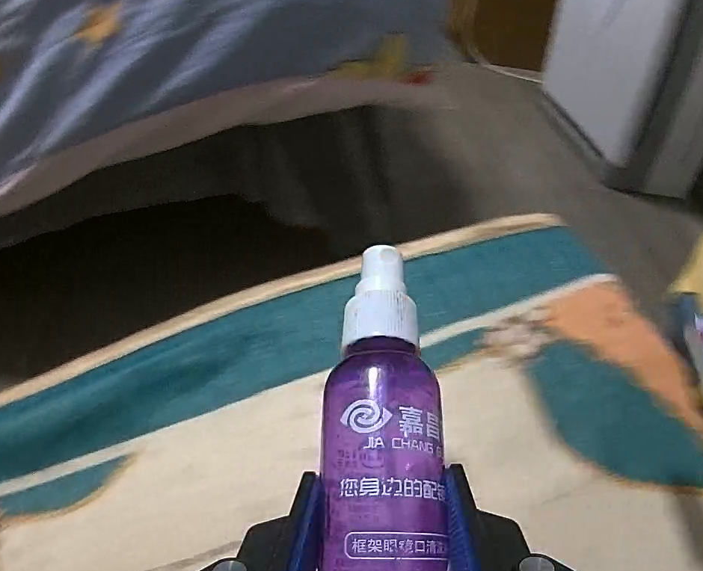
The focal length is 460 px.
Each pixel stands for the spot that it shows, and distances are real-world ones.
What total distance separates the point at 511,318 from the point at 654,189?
0.781m

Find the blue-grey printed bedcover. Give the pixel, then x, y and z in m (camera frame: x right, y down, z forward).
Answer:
(124, 27), at (-0.182, -0.216, 0.296)

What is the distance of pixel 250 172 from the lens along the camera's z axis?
42.4 centimetres

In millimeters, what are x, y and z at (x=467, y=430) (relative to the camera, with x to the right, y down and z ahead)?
(55, 68, 205)

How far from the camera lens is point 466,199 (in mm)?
722

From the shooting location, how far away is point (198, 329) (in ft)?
0.784

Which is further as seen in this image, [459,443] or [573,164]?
[573,164]

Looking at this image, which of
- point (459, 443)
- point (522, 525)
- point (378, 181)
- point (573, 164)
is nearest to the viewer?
point (522, 525)

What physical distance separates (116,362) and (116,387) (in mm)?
17

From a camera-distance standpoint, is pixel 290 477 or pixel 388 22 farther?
pixel 388 22

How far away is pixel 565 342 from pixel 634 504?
9.8 cm

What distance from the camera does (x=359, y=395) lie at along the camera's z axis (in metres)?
0.109

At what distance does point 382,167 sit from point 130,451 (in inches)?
16.16

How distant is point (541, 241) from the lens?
0.954 ft

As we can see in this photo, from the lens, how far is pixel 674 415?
202mm

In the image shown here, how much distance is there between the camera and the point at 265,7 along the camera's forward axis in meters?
0.283

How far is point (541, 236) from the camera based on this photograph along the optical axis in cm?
29.4

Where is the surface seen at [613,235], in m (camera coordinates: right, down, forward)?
(0.434, -0.100, 0.684)
